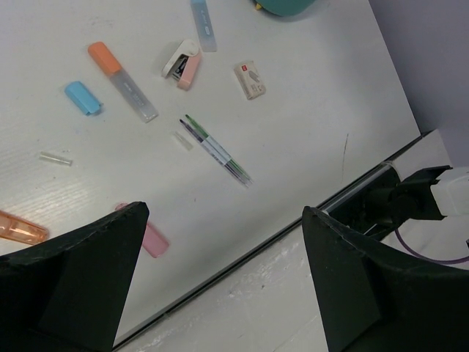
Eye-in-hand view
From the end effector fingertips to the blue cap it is 0.304 m.
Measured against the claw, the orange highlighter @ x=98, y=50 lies left.
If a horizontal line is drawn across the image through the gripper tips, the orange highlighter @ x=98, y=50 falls above it.
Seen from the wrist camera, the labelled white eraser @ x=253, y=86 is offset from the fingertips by 0.033 m right.
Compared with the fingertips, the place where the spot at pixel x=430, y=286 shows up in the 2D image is lower.
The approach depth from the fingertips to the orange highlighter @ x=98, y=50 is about 0.276 m.
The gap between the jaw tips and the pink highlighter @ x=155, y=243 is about 0.259 m.
